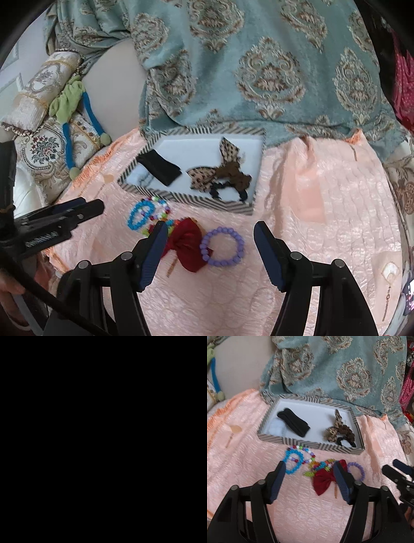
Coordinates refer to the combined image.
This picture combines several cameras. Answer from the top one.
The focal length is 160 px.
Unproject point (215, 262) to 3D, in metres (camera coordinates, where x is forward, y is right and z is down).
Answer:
(0.205, 0.009, 0.111)

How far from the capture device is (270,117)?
0.40 metres

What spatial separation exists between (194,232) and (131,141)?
0.51m

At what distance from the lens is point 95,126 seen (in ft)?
2.27

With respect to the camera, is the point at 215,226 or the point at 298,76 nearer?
the point at 215,226

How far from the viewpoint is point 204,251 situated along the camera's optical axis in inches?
8.36

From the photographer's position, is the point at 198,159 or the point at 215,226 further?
the point at 198,159

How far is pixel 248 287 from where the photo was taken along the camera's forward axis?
0.17 meters

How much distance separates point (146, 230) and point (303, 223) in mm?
271

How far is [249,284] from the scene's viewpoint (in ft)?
0.57

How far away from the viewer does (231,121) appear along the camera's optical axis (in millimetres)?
441

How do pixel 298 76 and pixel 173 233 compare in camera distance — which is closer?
pixel 173 233

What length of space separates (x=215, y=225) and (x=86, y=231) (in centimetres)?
31.2

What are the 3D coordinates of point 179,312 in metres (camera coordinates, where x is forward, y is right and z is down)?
(0.159, -0.039, 0.172)

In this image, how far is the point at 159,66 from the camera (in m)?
0.40

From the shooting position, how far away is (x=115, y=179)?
0.43 metres

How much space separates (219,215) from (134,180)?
20.8cm
